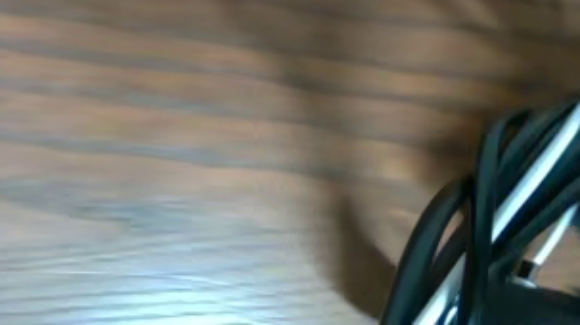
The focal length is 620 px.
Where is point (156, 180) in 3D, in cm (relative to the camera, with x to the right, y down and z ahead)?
(-3.8, 0.5, 18.6)

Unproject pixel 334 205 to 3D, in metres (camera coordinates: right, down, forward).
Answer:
(0.015, 0.014, 0.198)

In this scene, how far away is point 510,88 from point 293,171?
0.262ft

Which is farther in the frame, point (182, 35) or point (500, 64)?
point (500, 64)

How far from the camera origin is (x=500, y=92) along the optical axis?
0.20 metres

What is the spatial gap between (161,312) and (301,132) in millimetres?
68

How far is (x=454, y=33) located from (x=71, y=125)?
119 mm

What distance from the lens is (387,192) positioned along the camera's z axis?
202 millimetres

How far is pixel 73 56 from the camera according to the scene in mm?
177

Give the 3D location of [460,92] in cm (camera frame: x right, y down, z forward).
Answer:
(5.7, -2.3, 20.2)

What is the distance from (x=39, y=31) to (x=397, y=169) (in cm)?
11.0

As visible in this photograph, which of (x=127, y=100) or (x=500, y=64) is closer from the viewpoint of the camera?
(x=127, y=100)

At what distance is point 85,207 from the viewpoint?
7.21 inches

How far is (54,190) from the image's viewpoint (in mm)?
181

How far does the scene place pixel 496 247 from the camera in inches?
5.75

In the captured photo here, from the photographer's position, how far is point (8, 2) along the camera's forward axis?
0.17 meters

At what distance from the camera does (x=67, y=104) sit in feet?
0.59

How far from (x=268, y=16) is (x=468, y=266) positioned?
94 millimetres

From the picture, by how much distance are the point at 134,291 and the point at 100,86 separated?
0.196 ft

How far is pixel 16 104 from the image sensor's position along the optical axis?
17.6 centimetres
